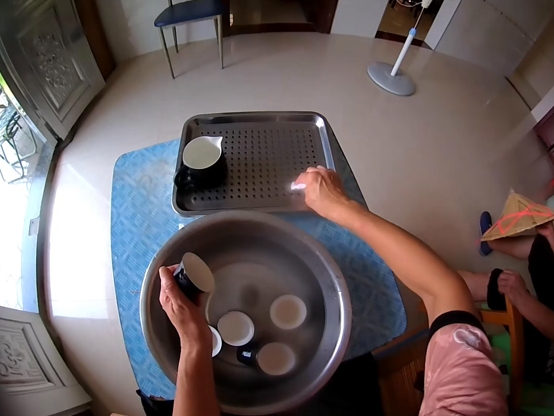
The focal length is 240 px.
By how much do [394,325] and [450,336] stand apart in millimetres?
265

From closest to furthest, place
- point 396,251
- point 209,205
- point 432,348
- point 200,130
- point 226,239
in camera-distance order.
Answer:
point 432,348
point 396,251
point 226,239
point 209,205
point 200,130

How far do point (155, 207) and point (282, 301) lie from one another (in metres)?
0.341

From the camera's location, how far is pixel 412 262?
0.301m

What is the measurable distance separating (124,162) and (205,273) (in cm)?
42.5

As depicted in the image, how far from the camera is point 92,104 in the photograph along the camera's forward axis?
1.226 meters

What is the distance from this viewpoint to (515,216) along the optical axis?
65.2 centimetres

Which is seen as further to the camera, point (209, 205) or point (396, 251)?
point (209, 205)

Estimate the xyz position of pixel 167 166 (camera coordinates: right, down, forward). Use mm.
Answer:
(-267, -98, 539)

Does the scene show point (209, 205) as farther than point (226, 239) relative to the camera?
Yes

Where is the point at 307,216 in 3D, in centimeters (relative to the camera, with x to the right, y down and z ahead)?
(6.6, 1.9, 51.2)

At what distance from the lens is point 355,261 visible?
48.5cm

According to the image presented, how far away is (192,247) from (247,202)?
0.148 meters

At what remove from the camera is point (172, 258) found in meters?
0.380

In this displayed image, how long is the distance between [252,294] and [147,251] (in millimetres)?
239

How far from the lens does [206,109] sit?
1.324m

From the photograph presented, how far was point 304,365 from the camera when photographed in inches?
13.67

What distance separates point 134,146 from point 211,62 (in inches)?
34.40

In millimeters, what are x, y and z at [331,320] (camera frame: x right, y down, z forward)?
(90, 193, 375)

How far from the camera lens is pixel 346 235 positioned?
502 millimetres

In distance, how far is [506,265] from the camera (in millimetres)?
720

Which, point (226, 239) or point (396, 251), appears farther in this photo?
point (226, 239)

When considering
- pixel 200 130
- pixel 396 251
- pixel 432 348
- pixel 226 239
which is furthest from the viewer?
pixel 200 130
